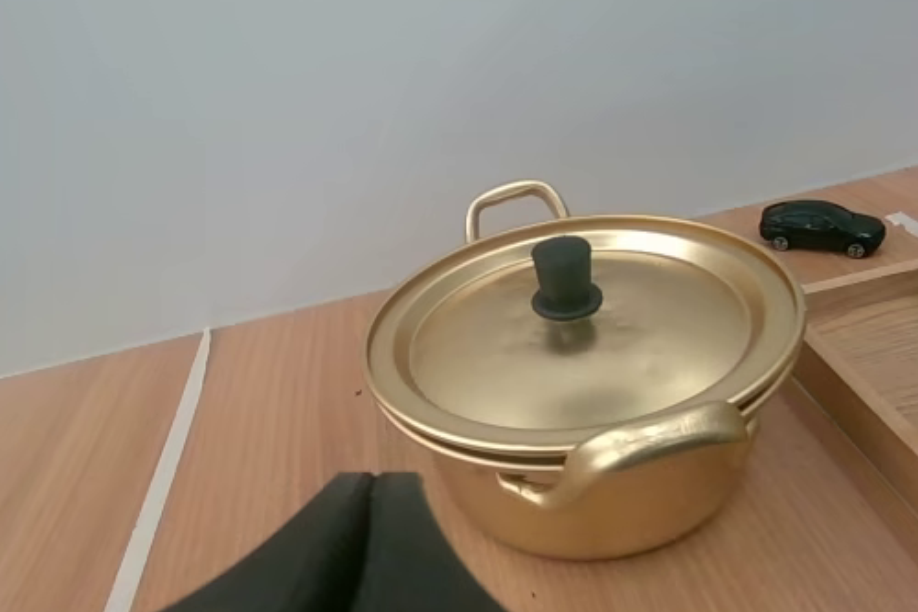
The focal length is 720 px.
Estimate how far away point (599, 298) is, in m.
0.279
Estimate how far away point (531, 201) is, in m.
0.483
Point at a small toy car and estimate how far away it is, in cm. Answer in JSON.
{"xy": [819, 225], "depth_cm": 41.9}
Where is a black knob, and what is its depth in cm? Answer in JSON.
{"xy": [564, 278], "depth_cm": 27.0}
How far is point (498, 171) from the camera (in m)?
0.471
